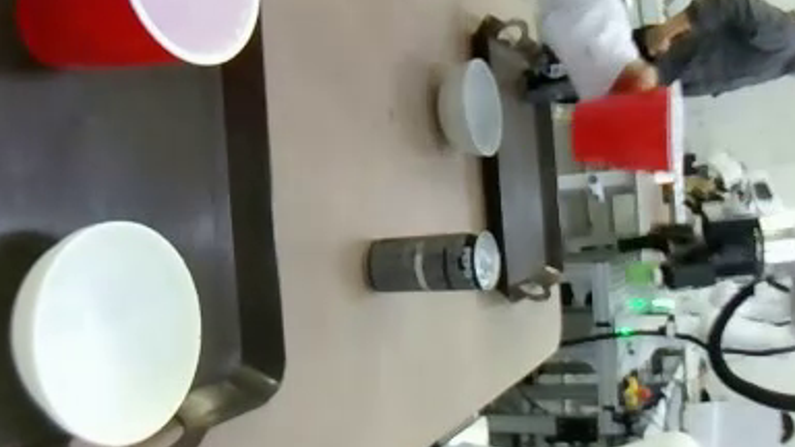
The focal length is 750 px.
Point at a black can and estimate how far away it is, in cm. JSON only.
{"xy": [456, 261], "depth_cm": 65.9}
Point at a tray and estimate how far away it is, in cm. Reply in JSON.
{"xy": [13, 154], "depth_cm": 37.9}
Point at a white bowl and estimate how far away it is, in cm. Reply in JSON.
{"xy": [106, 313], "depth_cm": 37.3}
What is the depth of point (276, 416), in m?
0.591
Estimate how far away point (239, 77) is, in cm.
53.1
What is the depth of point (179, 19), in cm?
38.1
